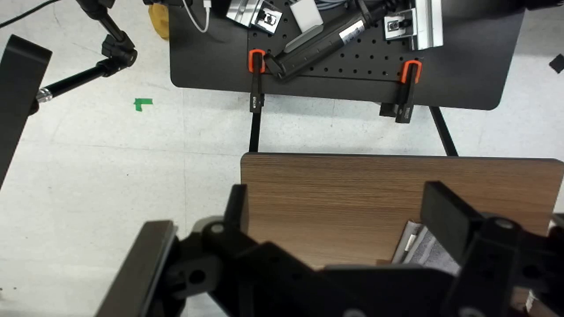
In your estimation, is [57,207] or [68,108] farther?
[57,207]

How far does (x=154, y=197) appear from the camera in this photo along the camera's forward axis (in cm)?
149.1

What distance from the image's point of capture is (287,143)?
138.8cm

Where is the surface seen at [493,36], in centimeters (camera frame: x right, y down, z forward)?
(36.8, -21.6, 56.7)

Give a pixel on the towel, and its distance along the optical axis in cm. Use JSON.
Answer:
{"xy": [435, 254], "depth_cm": 69.0}

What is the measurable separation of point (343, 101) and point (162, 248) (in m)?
1.282

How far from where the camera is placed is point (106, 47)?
545 millimetres

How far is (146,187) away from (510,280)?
5.101ft

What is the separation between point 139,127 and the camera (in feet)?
4.544

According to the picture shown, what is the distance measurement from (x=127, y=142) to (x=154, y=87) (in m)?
0.281

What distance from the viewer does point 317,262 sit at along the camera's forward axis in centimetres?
72.1

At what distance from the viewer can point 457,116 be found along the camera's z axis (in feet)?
4.336

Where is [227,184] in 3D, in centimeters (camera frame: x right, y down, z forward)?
(-25.5, 11.1, 147.0)

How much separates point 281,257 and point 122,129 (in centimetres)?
147.8

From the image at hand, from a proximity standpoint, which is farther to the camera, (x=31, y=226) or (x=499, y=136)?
(x=31, y=226)

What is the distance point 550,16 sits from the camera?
1192 millimetres

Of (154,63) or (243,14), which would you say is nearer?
(243,14)

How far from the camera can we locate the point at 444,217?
14.0cm

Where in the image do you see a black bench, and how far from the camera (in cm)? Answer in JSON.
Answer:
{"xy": [212, 61], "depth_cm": 59.6}
